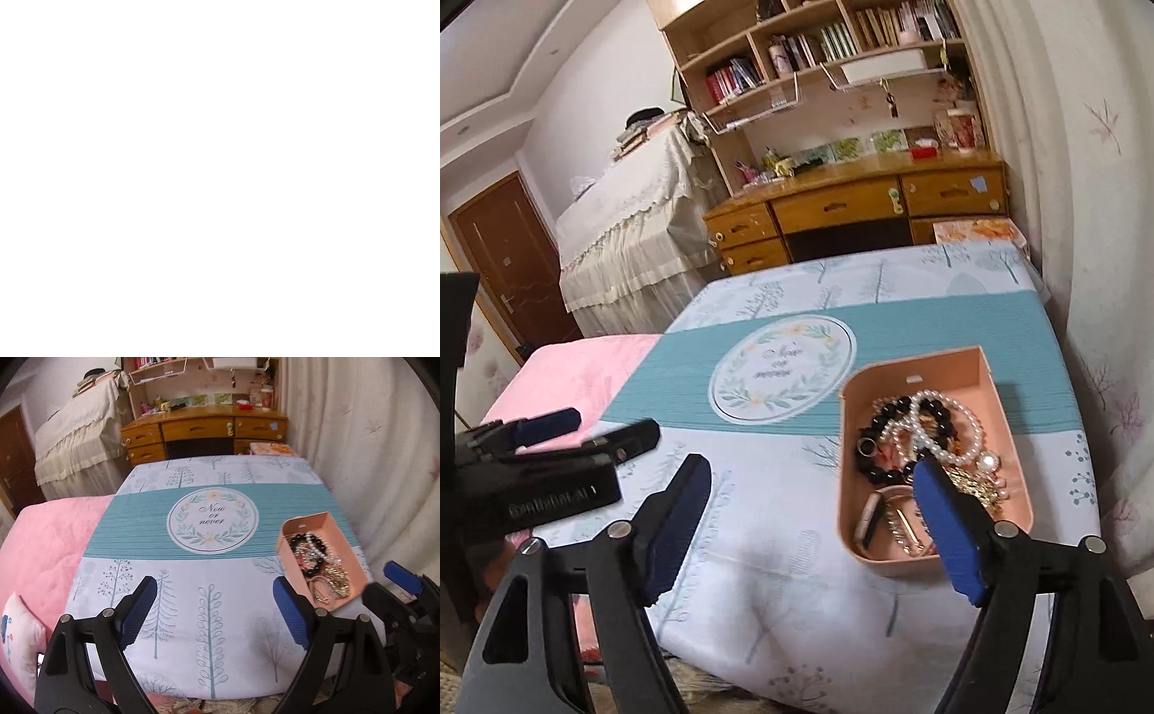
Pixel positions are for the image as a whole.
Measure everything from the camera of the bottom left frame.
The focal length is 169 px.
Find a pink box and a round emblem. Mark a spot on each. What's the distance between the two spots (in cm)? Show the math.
Pink box: pixel (346, 549), depth ~ 25.1 cm
Round emblem: pixel (213, 520), depth ~ 37.1 cm
Difference across the image ~ 26.3 cm
Depth difference = 37.1 - 25.1 = 12.0 cm
Straight-line distance = sqrt(difference across the image**2 + depth difference**2) = sqrt(26.3**2 + 12.0**2) = 28.9 cm
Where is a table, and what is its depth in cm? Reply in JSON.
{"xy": [192, 604], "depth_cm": 25.4}
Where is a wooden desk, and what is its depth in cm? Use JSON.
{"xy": [204, 428], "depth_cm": 98.5}
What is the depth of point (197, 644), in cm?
21.0
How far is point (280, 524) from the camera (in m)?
0.351
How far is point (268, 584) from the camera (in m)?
0.267
